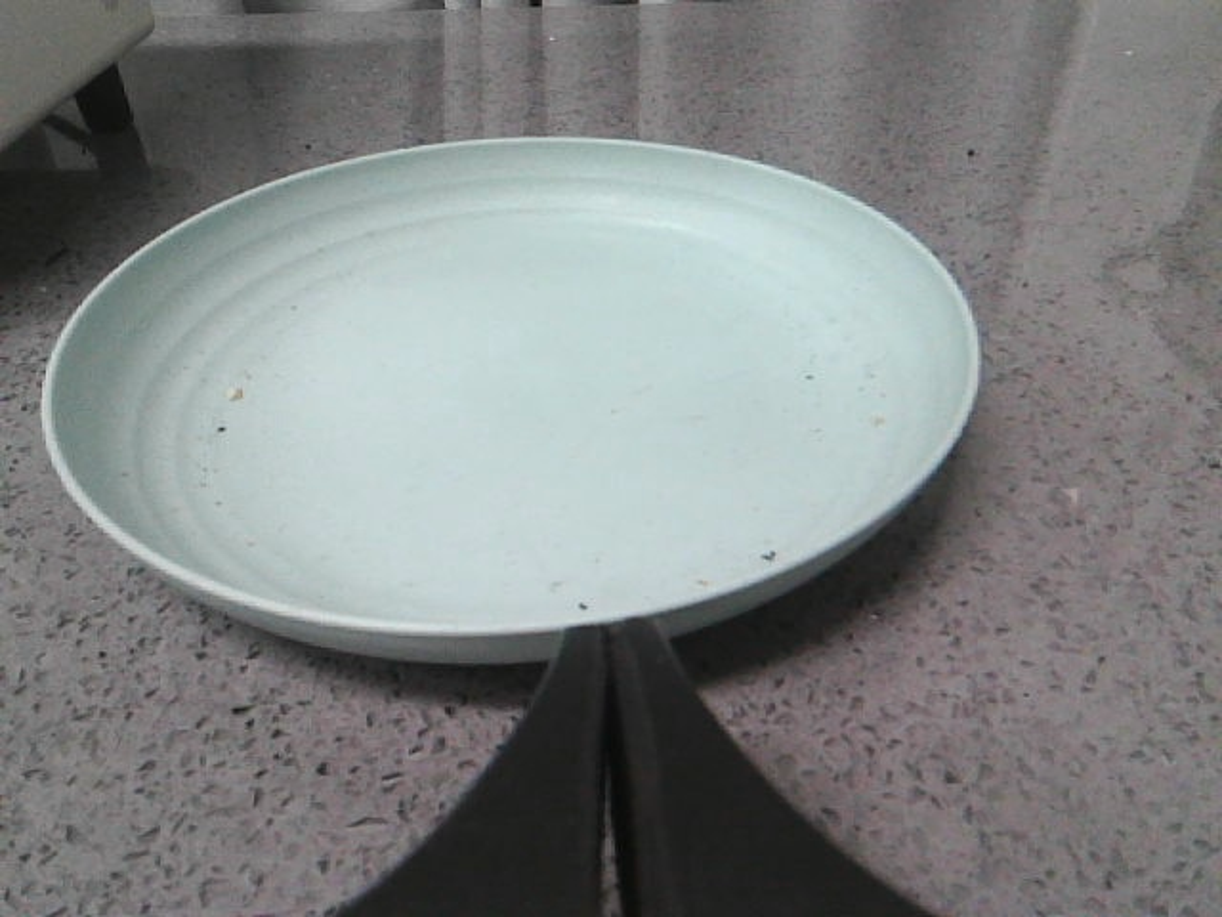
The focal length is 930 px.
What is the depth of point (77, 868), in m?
0.139
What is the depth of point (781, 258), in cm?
26.8
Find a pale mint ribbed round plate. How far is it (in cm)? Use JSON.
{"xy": [516, 384], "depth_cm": 23.3}
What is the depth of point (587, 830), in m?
0.071
